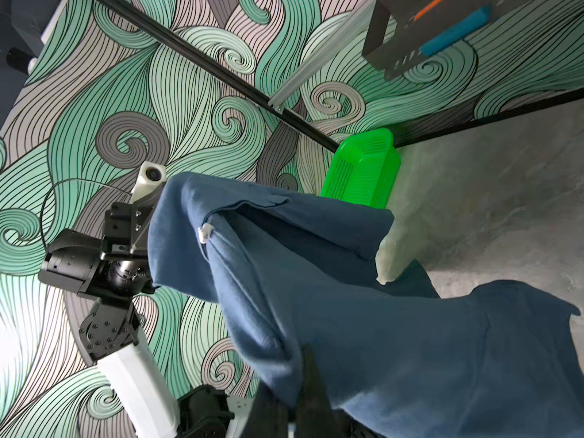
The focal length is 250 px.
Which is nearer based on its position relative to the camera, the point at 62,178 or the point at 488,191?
the point at 488,191

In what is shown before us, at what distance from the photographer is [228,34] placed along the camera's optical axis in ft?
2.033

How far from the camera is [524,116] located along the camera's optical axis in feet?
1.686

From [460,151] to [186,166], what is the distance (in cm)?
73.6

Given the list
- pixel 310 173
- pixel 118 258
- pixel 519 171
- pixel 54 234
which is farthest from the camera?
pixel 310 173

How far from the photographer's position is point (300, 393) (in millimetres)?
72

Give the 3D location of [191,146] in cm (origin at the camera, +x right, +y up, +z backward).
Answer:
(-30.4, 20.5, -73.3)

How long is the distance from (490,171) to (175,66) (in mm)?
839

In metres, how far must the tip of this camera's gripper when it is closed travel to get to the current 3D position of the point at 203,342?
0.774

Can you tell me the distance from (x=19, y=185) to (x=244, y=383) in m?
0.803

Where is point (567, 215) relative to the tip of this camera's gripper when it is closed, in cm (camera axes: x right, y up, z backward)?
(45.9, 5.5, -32.4)

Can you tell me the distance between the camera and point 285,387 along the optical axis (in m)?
0.073

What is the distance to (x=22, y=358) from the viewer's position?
0.579 metres

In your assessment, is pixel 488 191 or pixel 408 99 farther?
pixel 408 99

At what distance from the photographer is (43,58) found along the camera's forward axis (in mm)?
565

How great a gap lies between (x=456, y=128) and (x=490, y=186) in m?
0.189

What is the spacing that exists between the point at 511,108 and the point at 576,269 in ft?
1.126

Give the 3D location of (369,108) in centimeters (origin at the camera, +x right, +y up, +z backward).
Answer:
(22.3, 29.5, -71.1)

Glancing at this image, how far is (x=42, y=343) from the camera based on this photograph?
595 mm

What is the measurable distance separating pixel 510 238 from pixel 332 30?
524mm

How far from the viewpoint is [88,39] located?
1.971 ft

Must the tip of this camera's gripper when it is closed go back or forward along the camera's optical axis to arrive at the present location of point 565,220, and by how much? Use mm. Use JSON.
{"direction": "forward", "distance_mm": 324}

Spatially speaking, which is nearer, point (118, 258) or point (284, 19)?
point (118, 258)

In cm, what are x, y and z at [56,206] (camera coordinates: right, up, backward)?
(-59.0, 2.8, -59.6)

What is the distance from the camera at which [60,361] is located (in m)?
0.616

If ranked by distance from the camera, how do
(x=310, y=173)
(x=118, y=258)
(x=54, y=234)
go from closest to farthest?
(x=118, y=258), (x=54, y=234), (x=310, y=173)

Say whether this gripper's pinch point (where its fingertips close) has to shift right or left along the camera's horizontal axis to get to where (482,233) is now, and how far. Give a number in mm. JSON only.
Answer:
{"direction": "right", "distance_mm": 390}
